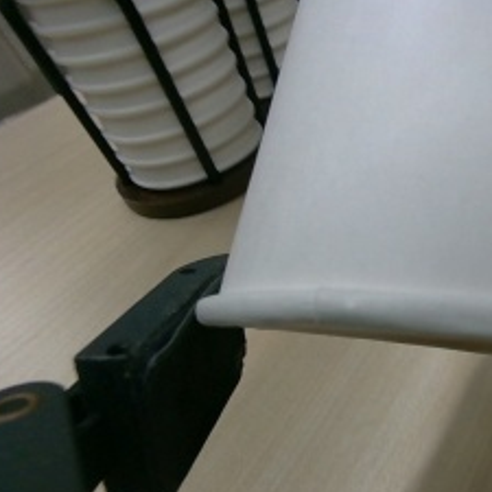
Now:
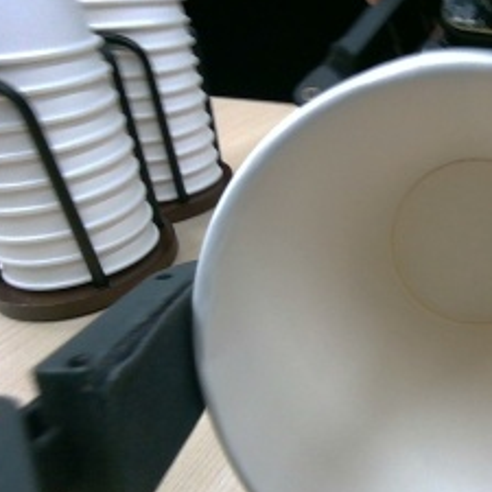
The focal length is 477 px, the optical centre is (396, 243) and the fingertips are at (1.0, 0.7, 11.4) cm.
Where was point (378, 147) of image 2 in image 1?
out of view
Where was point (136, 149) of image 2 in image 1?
[232, 42]
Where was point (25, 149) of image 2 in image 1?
[129, 45]
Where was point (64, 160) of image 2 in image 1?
[166, 54]
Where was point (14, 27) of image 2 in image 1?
out of view
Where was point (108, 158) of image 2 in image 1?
[205, 51]
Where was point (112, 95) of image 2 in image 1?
out of view
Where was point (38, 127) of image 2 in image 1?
[138, 20]
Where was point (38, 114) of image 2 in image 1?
[135, 5]
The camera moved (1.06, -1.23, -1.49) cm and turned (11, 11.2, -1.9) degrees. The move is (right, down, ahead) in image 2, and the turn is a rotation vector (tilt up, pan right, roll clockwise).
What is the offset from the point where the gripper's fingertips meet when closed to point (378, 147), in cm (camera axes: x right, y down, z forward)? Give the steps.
In image 1: out of view, so can't triangulate
Depth ≈ 7.3 cm
Right of the camera = (x − centre x) × depth / focal length = (378 − 396) × 7.3 / 477 = -0.3 cm
Down from the camera = (y − centre y) × depth / focal length = (147 − 243) × 7.3 / 477 = -1.5 cm
From the fingertips = (right, down, depth) − fingertips = (-0.3, -1.5, 7.3) − (1.0, 0.7, 11.4) = (-1.3, -2.2, -4.1) cm
Between the fingers? no
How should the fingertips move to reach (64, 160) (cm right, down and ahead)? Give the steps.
In image 1: (166, 54)
Lens distortion: small
Without the rotation = (166, 54) rotated by (-11, -11.2, 1.9) degrees = (62, 129)
Shift in y = 129 − 160 = -31 px
Pixels from centre = 129 − 243 = -114 px
Depth = (focal length × move down − pixels from centre × move ahead) / shift = (477 × (-1.23) − (-114) × (-1.49)) / (-31) = (-586.71 − 169.86) / (-31) = -756.57 / (-31) = 24.4 cm
Right of the camera ≈ -17.2 cm
Down from the camera ≈ -4.3 cm
From the fingertips = (right, down, depth) − fingertips = (-17.2, -4.3, 24.4) − (1.0, 0.7, 11.4) = (-18.2, -5.0, 13.0) cm
Between the fingers? no
